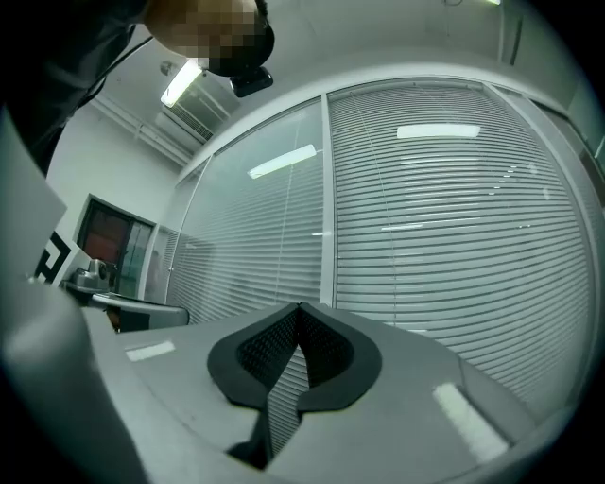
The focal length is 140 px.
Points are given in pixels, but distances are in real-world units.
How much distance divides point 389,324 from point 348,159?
20.96 inches

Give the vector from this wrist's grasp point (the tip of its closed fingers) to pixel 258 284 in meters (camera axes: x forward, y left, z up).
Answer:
(0.372, 0.151, -0.108)

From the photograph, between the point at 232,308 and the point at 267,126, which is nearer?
the point at 232,308

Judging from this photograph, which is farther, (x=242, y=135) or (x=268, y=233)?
(x=242, y=135)

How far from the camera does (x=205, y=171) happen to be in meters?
1.09

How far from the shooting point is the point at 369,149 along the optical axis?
0.44 metres

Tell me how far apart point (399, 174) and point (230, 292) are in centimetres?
74.4

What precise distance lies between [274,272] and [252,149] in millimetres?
802

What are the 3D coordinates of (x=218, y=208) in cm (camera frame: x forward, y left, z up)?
(75.1, 49.1, 17.6)

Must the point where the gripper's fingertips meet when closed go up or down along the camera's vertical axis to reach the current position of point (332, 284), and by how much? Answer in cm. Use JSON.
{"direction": "down", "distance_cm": 6.3}

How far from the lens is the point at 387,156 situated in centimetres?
40.1

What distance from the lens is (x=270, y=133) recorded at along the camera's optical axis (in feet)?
2.58

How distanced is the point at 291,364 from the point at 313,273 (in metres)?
0.27

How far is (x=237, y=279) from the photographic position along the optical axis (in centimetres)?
52.9

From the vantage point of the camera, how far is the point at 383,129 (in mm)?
436

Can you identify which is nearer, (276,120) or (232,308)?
(232,308)

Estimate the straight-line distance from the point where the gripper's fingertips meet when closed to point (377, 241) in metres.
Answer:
0.32

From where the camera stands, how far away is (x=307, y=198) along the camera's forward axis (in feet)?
1.63

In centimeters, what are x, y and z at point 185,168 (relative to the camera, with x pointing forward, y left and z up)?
(164.2, 175.0, 104.3)

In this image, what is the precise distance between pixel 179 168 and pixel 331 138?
272.2 cm

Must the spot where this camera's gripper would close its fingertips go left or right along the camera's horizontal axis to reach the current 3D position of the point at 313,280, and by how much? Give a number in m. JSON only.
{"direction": "right", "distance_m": 0.036}

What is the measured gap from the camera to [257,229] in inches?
22.07

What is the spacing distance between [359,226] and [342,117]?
22.89 inches

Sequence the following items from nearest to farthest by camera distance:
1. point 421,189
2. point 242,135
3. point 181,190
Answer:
1. point 421,189
2. point 242,135
3. point 181,190

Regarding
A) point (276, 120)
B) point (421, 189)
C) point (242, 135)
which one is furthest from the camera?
point (242, 135)

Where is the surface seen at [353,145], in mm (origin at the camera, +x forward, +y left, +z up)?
(478, -194, 363)

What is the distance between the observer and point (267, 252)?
1.650 feet
